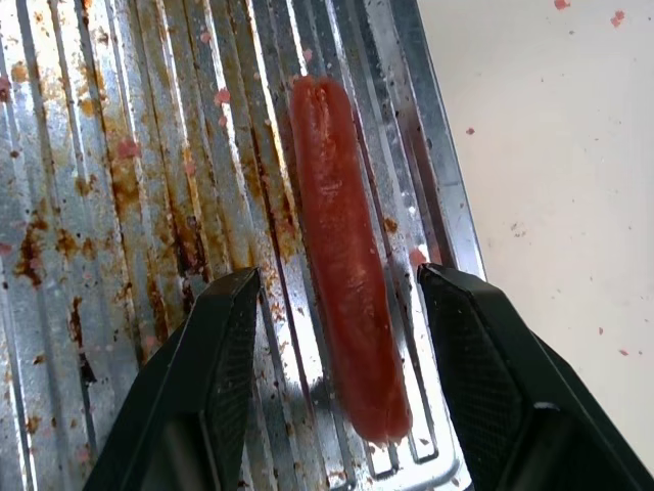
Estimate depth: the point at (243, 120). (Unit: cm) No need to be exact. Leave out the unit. 12
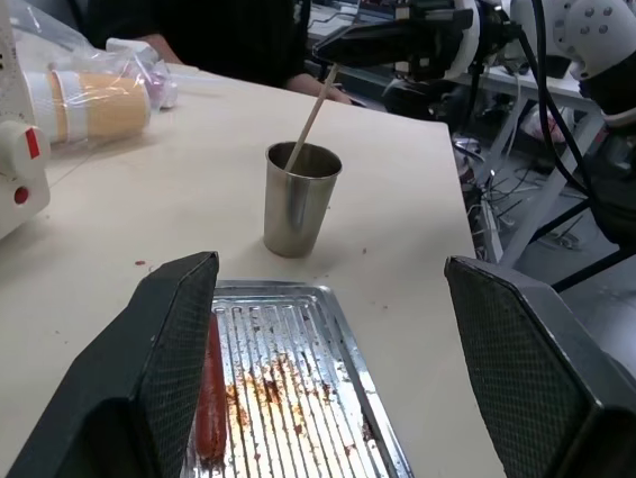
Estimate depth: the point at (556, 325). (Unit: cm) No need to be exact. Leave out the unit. 7
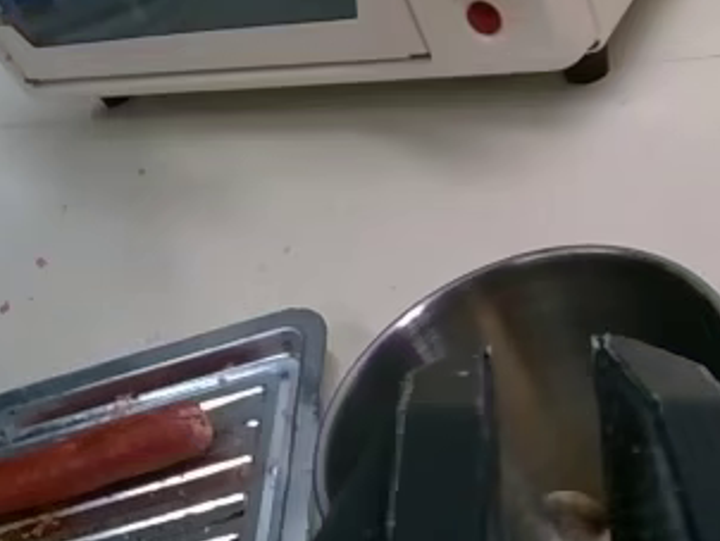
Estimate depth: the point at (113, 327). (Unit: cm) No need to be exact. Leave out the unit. 35
